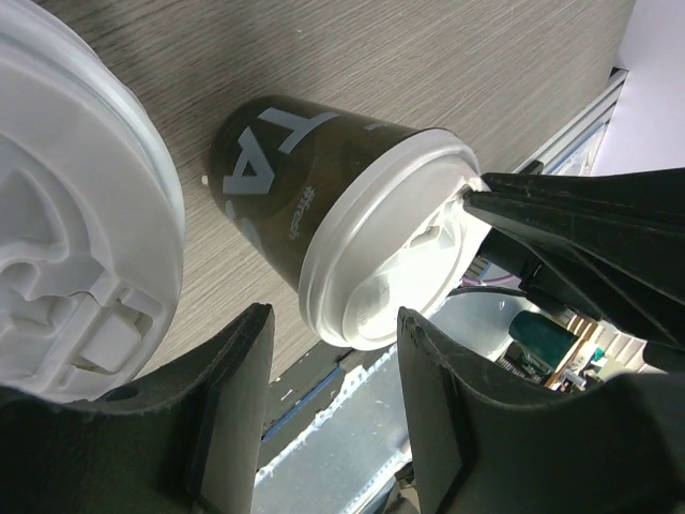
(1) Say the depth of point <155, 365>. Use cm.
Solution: That's 23.8 centimeters.
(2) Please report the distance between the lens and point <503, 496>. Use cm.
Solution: The camera is 6.1 centimeters from point <503, 496>.
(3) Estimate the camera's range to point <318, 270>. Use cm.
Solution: 12.4 centimeters from the camera.
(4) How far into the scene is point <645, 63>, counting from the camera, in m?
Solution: Looks like 0.524 meters.
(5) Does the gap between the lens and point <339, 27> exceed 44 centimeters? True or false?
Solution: false
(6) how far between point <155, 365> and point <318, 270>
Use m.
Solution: Approximately 0.162 meters.
